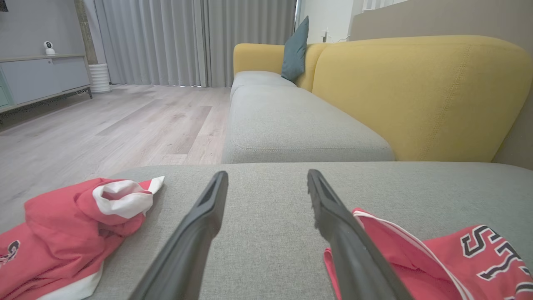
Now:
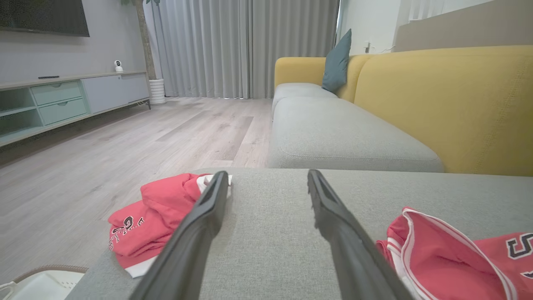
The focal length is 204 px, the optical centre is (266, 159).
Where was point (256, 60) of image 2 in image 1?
[213, 46]
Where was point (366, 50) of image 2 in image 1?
[323, 39]
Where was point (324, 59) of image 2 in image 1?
[282, 47]
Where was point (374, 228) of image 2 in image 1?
hidden
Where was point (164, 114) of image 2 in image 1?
[108, 104]
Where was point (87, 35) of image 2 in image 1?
[5, 9]
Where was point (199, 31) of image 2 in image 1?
[148, 10]
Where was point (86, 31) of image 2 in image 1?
[4, 5]
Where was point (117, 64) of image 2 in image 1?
[48, 46]
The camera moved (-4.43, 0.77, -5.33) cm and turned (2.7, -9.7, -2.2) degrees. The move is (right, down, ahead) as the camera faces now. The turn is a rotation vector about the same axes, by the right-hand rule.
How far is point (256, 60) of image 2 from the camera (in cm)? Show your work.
Match in image 1: (213, 46)
Lens distortion: small
Corrected for the turn = (213, 46) rotated by (-2.7, 9.7, 2.2) degrees = (253, 60)
Parallax in x = 253 - 256 = -3 px, too small to triangulate
Depth ~ 350.1 cm
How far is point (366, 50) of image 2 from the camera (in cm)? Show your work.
Match in image 1: (323, 39)
Lens distortion: small
Corrected for the turn = (323, 39) rotated by (-2.7, 9.7, 2.2) degrees = (365, 47)
Parallax in y = 47 - 50 = -3 px, too small to triangulate
Depth ~ 209.4 cm
